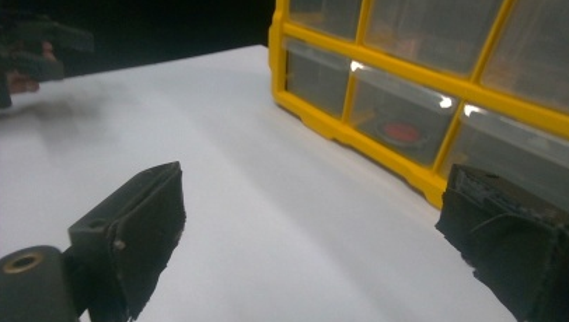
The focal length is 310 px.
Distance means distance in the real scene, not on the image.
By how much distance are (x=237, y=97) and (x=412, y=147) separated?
28.4 cm

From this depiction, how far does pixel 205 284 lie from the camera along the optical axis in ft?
0.745

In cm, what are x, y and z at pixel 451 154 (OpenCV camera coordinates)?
(15.5, -0.6, 28.3)

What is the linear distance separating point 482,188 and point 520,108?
19.6cm

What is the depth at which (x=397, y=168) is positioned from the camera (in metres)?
0.327

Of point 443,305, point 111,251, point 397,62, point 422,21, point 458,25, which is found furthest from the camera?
point 397,62

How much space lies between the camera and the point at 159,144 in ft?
1.218

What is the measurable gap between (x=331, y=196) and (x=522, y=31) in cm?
19.9

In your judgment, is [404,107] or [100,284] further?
[404,107]

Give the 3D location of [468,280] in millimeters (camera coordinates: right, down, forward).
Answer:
(144, 94, 238)

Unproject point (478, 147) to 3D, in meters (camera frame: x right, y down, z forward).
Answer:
(0.166, -0.011, 0.261)

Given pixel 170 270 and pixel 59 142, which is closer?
pixel 170 270

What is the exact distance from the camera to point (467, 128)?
26.3 cm

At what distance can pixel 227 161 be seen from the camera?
351 millimetres

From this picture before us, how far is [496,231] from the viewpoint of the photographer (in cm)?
7.4

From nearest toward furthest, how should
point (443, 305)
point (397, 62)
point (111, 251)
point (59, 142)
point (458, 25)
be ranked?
point (111, 251), point (443, 305), point (458, 25), point (397, 62), point (59, 142)

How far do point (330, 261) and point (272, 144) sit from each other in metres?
0.175

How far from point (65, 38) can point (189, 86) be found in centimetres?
18.0

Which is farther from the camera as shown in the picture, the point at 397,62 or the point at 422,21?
the point at 397,62

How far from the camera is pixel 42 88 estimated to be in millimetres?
491

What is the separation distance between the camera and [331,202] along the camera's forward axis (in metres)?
0.304

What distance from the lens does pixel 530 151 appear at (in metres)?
0.225

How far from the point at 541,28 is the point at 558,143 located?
0.079 meters
